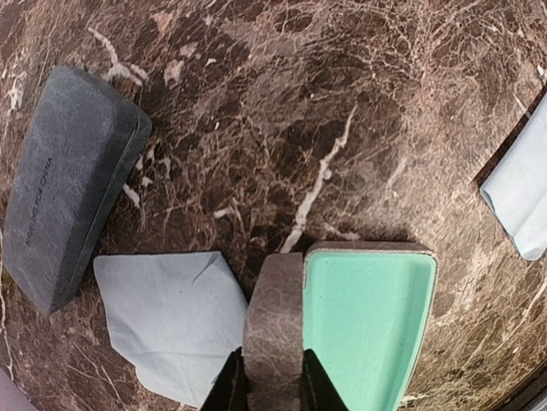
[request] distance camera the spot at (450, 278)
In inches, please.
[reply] 5.5 in
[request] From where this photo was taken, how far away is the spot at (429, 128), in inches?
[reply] 5.0 in
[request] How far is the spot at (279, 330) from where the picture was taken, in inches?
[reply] 3.0 in
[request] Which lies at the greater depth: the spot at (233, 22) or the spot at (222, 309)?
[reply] the spot at (222, 309)
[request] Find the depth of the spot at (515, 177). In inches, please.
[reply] 4.6 in
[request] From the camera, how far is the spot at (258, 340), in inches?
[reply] 3.0 in
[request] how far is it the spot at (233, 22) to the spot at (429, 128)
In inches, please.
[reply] 4.5 in
